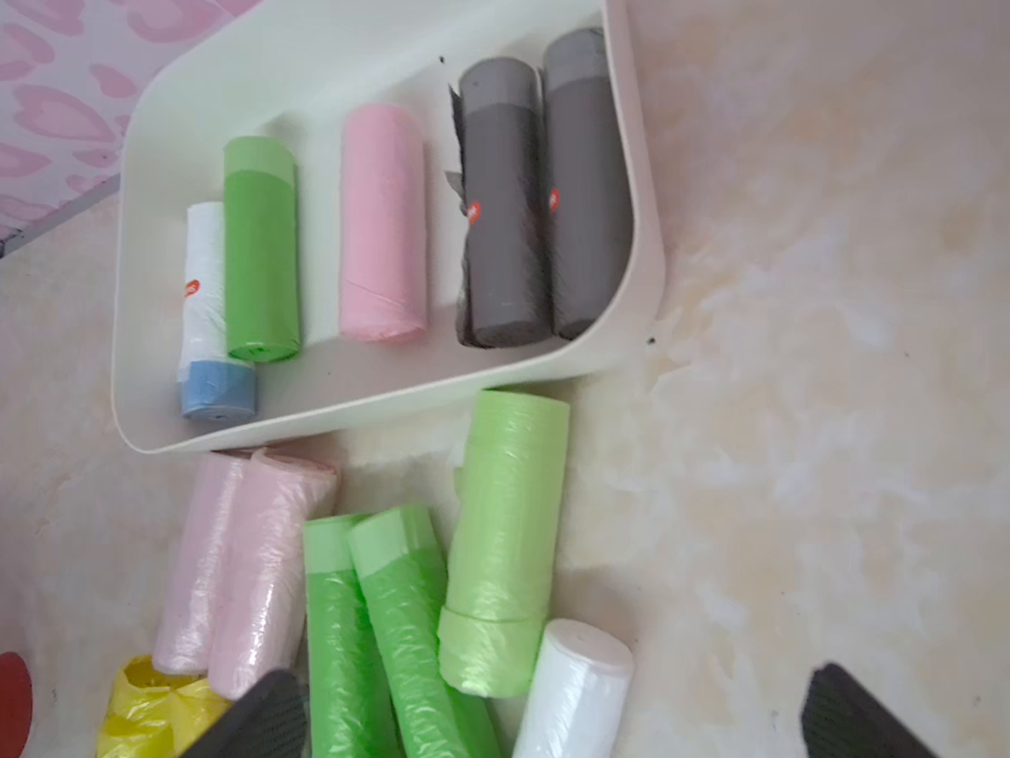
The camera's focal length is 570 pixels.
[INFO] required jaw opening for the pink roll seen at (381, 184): 5 centimeters
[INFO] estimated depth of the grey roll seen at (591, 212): 28 centimeters
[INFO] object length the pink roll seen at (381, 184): 13 centimeters
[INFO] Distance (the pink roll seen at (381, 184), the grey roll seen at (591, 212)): 14 centimeters
